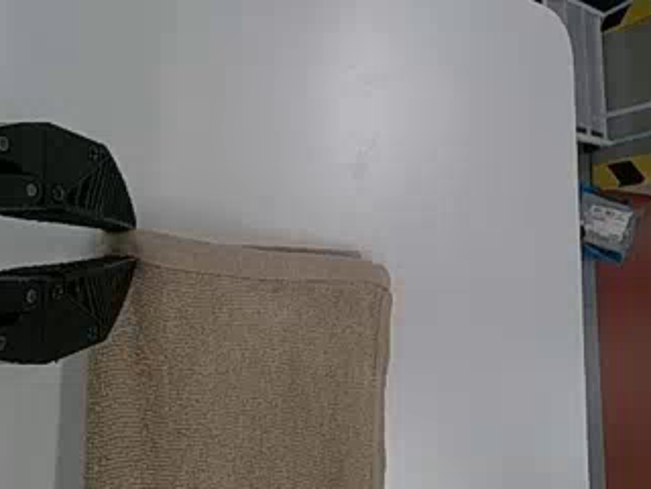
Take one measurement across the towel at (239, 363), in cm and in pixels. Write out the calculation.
Physical size: about 16.7 cm
Edges: (90, 358), (387, 368)
Apparent size = sqrt((387 - 90)^2 + (368 - 358)^2) = 297 px
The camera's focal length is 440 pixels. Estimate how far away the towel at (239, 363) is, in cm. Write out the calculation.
Depth = focal length * physical size / apparent size = 440 * 16.7 / 297 = 24.7 cm
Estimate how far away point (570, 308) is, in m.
0.38
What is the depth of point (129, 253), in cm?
21.7
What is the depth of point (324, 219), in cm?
27.2
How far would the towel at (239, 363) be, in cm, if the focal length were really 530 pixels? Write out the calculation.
Depth = focal length * physical size / apparent size = 530 * 16.7 / 297 = 29.8 cm
